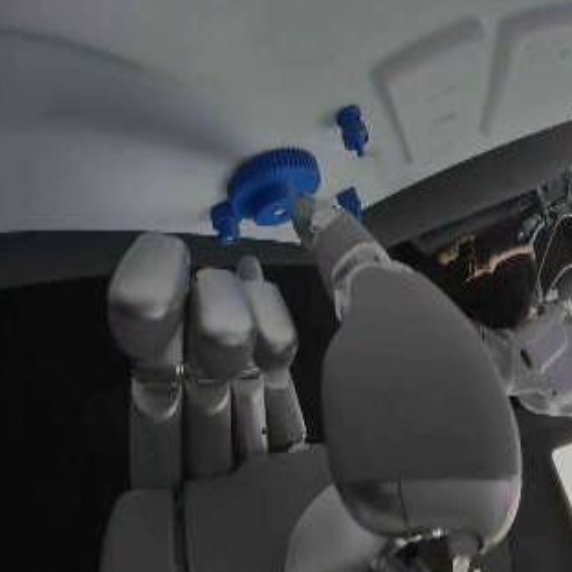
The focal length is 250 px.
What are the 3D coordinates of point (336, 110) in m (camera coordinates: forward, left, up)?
(0.113, -0.024, 0.072)

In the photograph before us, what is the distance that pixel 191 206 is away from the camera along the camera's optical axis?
0.156m

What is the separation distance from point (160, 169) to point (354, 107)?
0.101m

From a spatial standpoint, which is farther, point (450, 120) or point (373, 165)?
point (373, 165)

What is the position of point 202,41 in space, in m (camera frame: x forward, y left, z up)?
(0.063, 0.027, 0.062)

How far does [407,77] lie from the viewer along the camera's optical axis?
3.46 inches

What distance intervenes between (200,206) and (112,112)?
0.089 meters

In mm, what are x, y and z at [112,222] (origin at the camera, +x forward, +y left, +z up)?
(135, 110, 33)

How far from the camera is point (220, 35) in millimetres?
63

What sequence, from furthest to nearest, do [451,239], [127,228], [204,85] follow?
[451,239]
[127,228]
[204,85]

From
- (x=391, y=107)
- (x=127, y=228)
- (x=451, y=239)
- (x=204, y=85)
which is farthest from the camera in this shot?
(x=451, y=239)

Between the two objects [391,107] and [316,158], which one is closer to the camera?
[391,107]

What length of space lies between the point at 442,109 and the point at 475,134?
0.222 feet

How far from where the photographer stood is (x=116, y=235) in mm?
160

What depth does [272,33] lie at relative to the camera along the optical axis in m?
0.068

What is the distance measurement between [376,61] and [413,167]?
13.2cm

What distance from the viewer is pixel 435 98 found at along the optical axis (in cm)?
10.1

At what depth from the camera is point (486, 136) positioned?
0.148m

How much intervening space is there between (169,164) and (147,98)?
0.129 ft

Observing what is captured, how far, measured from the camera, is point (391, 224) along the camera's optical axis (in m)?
0.404

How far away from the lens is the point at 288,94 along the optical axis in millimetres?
97

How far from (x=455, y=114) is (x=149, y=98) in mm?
162

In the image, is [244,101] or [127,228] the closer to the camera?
[244,101]
